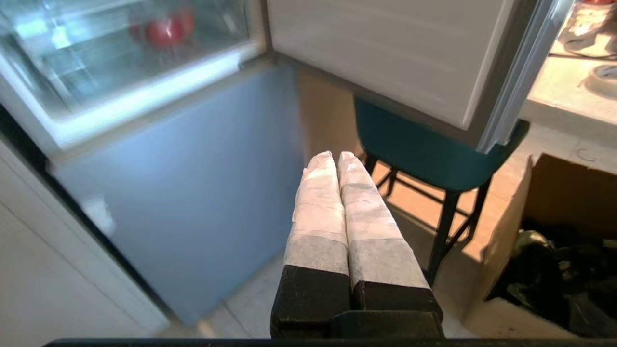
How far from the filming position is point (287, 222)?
1.220 meters

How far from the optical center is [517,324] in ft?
3.008

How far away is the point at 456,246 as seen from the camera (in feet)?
4.371
